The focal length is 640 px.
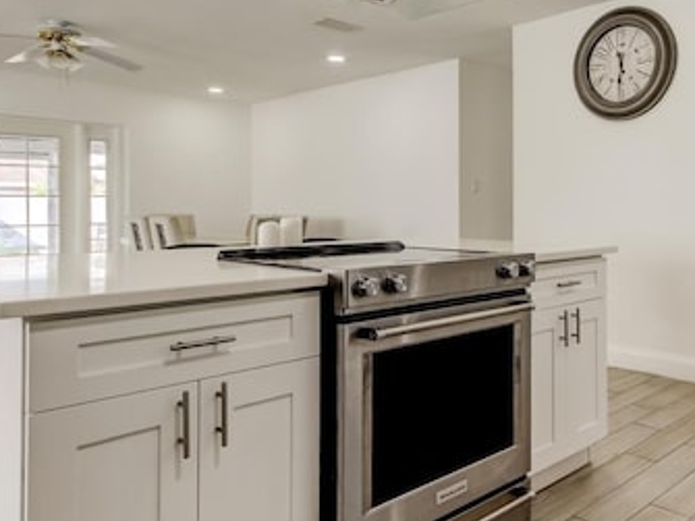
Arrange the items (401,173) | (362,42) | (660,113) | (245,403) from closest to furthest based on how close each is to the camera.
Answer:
(245,403) < (660,113) < (362,42) < (401,173)

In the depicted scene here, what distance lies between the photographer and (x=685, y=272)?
360 cm

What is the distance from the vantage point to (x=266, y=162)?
8480 millimetres

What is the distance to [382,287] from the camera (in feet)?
5.68

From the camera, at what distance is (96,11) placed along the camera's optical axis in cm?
472

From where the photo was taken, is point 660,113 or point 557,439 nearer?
point 557,439

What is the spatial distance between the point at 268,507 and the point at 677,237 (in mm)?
3017

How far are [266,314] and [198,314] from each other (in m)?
0.17

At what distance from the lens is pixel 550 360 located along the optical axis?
2.36m

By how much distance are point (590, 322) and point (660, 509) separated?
710 millimetres

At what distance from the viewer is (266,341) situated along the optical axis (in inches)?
65.5

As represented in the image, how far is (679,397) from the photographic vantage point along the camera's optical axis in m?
3.36

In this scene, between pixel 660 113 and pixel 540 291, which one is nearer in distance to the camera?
pixel 540 291

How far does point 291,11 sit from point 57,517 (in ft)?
12.5

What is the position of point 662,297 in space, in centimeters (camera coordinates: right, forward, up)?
(196, 374, -24)

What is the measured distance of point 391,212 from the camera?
21.5 feet

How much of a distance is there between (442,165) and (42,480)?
491 cm

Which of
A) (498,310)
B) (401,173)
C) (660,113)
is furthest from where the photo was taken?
(401,173)

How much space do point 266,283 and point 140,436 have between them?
16.2 inches

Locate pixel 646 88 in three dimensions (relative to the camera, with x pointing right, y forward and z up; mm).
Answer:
(1875, 3675, 1081)

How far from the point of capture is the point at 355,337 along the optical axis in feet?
5.58

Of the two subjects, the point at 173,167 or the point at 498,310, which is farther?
the point at 173,167

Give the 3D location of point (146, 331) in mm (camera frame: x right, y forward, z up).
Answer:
(-414, 1489, -143)
